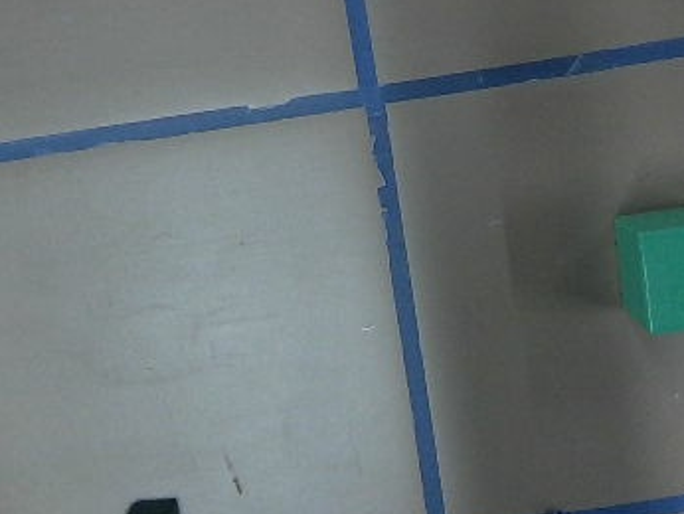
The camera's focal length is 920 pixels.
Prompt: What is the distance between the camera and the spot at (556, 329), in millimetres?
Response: 475 mm

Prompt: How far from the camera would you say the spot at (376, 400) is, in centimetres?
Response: 48.7 cm

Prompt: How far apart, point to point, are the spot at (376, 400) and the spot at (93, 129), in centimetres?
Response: 20.1 cm

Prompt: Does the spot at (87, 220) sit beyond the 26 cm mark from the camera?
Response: yes

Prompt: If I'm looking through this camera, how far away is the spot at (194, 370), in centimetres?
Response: 48.9 cm

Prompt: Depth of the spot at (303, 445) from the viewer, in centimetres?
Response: 49.4 cm

